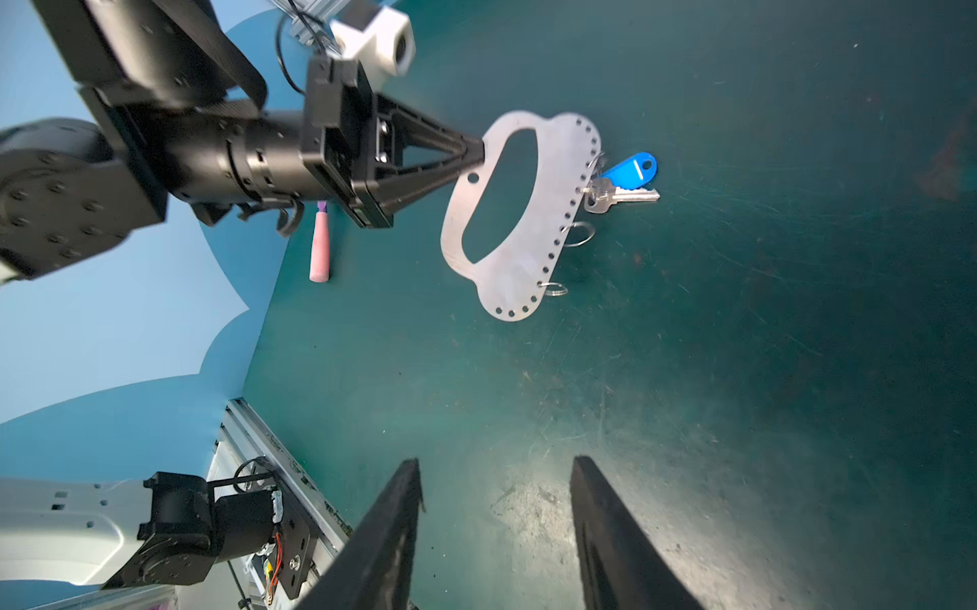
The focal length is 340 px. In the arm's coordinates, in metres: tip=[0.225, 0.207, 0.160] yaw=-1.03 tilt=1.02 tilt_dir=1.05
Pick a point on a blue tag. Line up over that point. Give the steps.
Blue tag: pixel (636, 170)
Going straight down, the gripper lands at: (643, 444)
Error right in the picture ≈ 0.025 m (measured parallel to the ground, though from here the point appears left of the landing spot)
Error up in the picture ≈ 0.167 m
Picture right, in the arm's axes = (cos(yaw), sin(yaw)) = (cos(-1.03), sin(-1.03)) = (0.515, -0.857)
Picture up, in the arm's axes = (-sin(yaw), cos(yaw)) = (0.857, 0.515)
Move = error right × picture right + error up × picture up = 0.025 × (0.515, -0.857) + 0.167 × (0.857, 0.515) = (0.156, 0.065) m
Target = tip + move = (0.225, 0.207) + (0.156, 0.065) = (0.381, 0.272) m
Distance to move = √(0.156² + 0.065²) = 0.169 m
Lined up to begin with (within 0.02 m)? 0.169 ≥ 0.02, so no
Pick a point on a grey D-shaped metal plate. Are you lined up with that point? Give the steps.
Grey D-shaped metal plate: pixel (510, 274)
Going straight down, the gripper lands at: (643, 444)
Error right in the picture ≈ -0.090 m
Error up in the picture ≈ 0.124 m
Picture right, in the arm's axes = (cos(yaw), sin(yaw)) = (cos(-1.03), sin(-1.03)) = (0.515, -0.857)
Picture up, in the arm's axes = (-sin(yaw), cos(yaw)) = (0.857, 0.515)
Move = error right × picture right + error up × picture up = -0.090 × (0.515, -0.857) + 0.124 × (0.857, 0.515) = (0.060, 0.141) m
Target = tip + move = (0.225, 0.207) + (0.060, 0.141) = (0.285, 0.348) m
Distance to move = √(0.060² + 0.141²) = 0.153 m
Lined up (within 0.02 m)? 0.153 ≥ 0.02, so no
